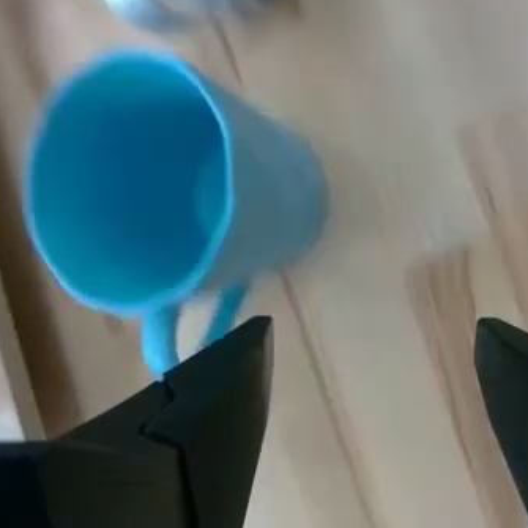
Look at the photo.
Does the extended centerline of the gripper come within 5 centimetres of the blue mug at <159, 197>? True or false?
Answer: false
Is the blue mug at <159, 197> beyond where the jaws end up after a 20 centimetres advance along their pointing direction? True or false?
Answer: false
